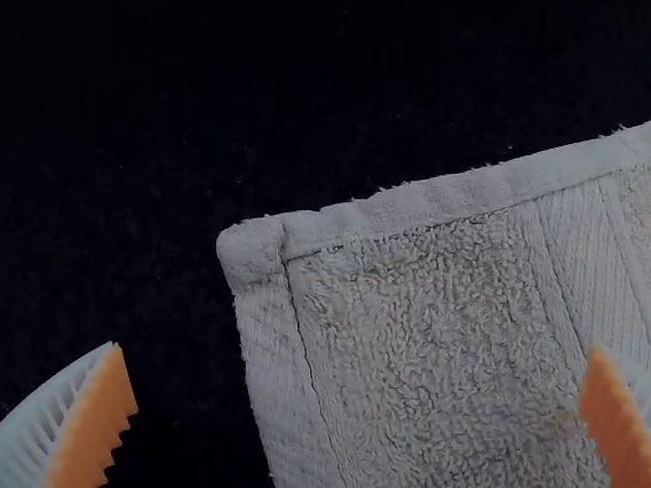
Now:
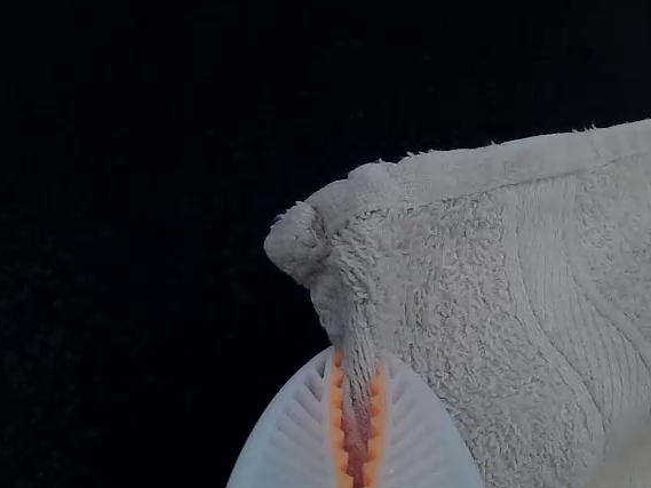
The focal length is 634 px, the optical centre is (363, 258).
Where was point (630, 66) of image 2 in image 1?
out of view
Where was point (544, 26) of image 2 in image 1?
out of view
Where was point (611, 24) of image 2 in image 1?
out of view
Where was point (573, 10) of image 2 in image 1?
out of view
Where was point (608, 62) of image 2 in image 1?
out of view
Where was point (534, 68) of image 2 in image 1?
out of view
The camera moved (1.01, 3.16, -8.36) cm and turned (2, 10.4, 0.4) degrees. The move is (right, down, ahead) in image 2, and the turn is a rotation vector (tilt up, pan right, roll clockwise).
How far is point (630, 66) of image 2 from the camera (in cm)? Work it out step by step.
Same point in image 1: out of view, so can't triangulate
Depth ≈ 29.8 cm
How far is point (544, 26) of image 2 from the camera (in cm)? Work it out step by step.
Same point in image 1: out of view, so can't triangulate
Depth ≈ 28.9 cm
